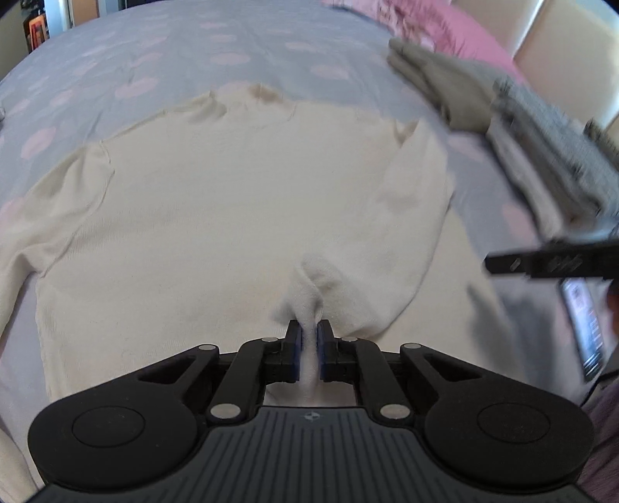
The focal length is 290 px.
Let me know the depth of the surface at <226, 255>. Its depth is about 0.218 meters.
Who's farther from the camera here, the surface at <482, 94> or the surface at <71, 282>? The surface at <482, 94> is farther.
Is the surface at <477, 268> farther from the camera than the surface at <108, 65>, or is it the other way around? The surface at <108, 65>.
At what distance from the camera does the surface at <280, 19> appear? That's 0.632 meters.
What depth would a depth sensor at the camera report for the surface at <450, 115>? Its depth is about 0.405 meters.
